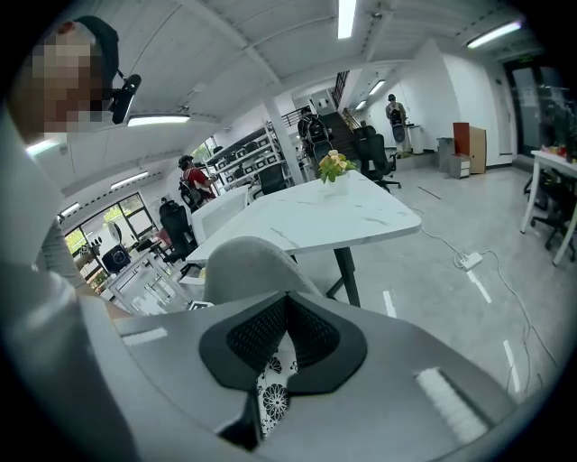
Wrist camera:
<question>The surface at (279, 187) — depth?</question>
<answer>232.5 cm</answer>
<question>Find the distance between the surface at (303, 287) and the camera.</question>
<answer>23.5 cm</answer>
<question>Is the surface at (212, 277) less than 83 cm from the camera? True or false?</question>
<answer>True</answer>
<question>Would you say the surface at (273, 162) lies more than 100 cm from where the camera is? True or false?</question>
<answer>True</answer>
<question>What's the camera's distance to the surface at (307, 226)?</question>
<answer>34.3 cm</answer>
